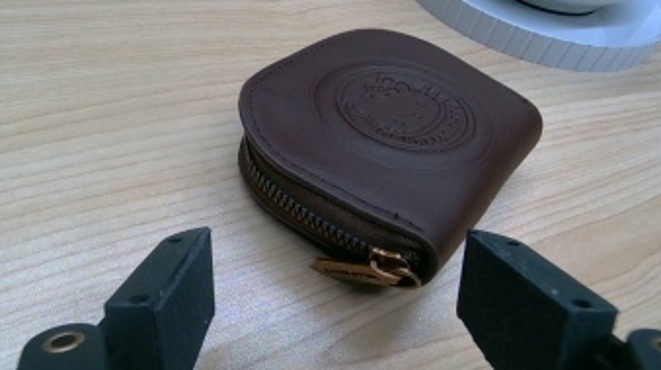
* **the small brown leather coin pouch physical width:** 85 mm
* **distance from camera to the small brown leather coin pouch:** 132 mm
